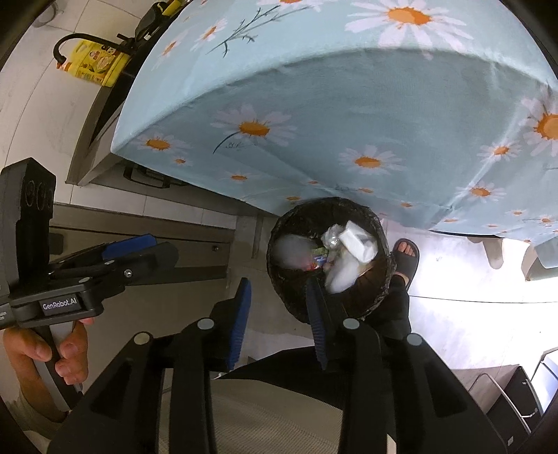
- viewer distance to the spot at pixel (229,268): 117.9 centimetres
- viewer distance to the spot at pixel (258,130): 14.3 centimetres
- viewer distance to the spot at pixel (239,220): 116.2 centimetres
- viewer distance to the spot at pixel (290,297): 43.4 centimetres
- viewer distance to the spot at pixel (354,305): 38.8 centimetres
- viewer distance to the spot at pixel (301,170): 23.2 centimetres
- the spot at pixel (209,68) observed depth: 9.5 centimetres
